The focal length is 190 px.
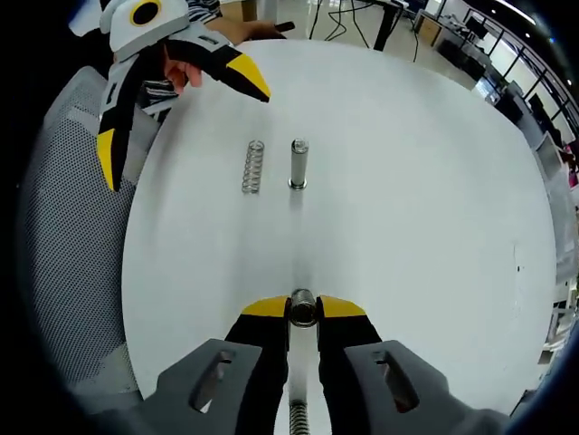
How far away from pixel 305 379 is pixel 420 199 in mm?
205

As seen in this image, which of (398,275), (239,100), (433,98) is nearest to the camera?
(398,275)

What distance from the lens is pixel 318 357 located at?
12.5 cm

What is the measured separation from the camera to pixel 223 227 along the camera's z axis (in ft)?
0.522

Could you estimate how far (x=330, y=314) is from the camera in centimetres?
8.7

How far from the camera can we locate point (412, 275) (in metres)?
0.148

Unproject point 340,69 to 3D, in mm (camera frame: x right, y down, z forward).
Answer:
(72, -240, 244)

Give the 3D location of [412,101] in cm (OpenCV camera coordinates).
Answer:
(18.5, -18.1, 22.8)

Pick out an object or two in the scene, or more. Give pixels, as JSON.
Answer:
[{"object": "spring", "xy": [298, 416]}]

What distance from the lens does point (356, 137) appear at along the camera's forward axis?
7.66 inches

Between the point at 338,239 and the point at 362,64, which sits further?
the point at 362,64

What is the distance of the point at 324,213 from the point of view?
0.165 metres

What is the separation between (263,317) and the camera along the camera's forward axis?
0.273 feet

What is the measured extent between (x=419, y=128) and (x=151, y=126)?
0.377 meters

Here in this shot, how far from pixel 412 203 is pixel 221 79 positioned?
21.4 cm

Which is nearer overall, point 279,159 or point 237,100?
point 279,159

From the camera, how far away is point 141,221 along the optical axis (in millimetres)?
159

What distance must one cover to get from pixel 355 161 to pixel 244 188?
11.3cm
